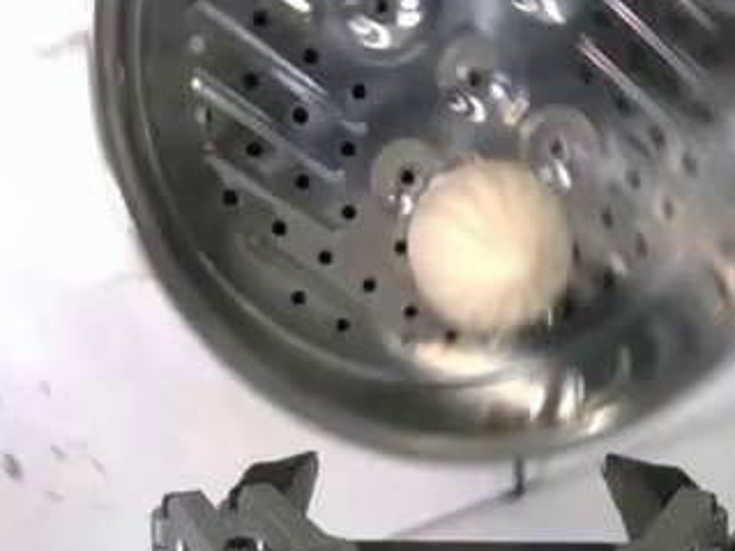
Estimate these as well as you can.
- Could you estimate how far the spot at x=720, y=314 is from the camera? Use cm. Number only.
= 34.9
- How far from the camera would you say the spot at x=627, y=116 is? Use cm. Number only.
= 36.8
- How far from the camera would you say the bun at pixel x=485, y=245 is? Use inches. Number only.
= 13.6
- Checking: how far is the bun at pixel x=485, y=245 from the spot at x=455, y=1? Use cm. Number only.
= 12.0
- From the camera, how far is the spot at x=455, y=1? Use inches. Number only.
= 14.3
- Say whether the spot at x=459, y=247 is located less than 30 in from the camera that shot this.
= yes
